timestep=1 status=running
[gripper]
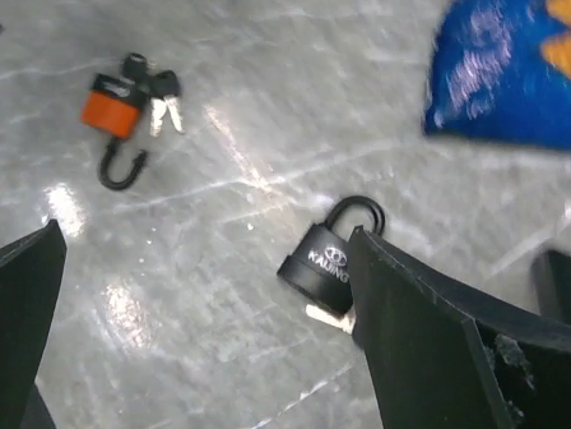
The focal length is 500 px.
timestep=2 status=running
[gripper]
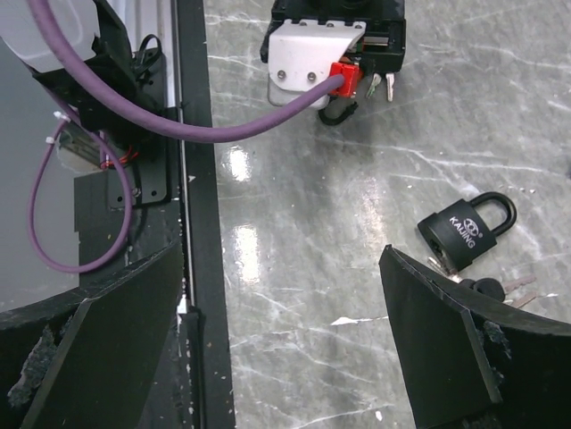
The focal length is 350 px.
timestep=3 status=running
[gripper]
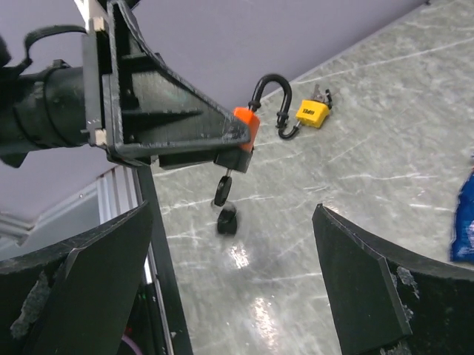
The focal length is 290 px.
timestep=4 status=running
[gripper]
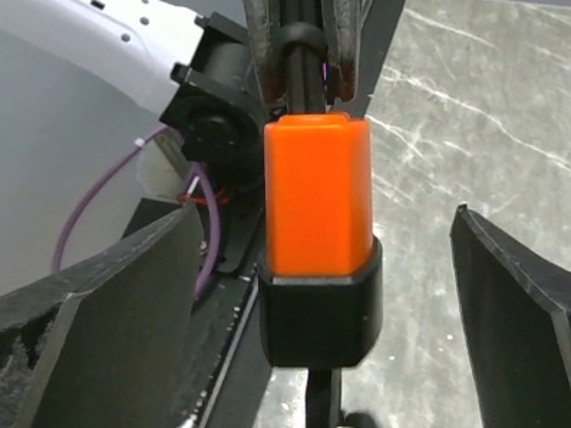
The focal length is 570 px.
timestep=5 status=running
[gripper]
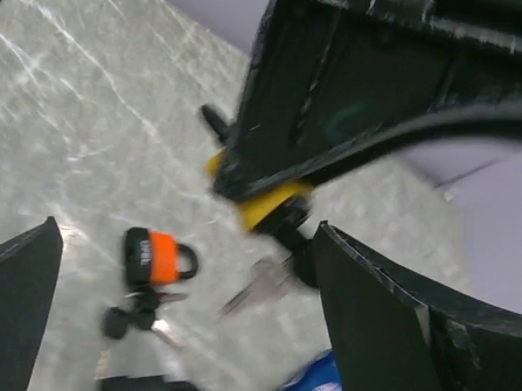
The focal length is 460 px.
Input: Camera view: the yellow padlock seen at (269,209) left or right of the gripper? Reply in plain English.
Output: I'm going with right.
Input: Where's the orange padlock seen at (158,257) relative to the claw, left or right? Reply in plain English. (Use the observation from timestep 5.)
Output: Left, judging by the image.
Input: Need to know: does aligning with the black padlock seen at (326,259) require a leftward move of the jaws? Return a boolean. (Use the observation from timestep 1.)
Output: false
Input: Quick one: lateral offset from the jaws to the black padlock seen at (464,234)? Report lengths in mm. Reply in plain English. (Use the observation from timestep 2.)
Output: 162 millimeters right to line up with the black padlock seen at (464,234).
